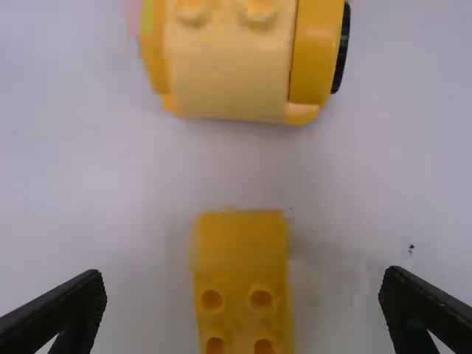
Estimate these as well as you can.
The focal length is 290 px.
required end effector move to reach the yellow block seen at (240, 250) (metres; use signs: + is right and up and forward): -0.001, 0.010, 0.005
